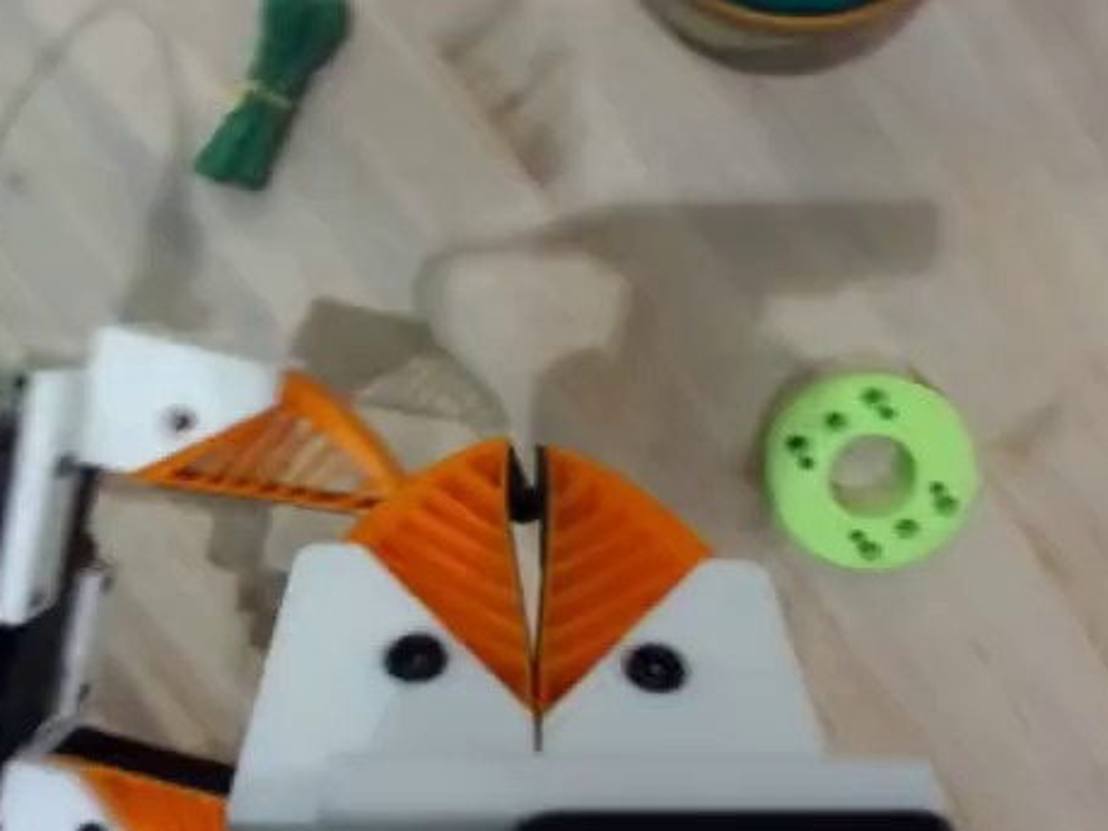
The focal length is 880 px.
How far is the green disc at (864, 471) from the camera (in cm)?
37.3
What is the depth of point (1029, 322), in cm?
38.8
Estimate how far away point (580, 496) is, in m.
0.176
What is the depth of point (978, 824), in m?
0.434
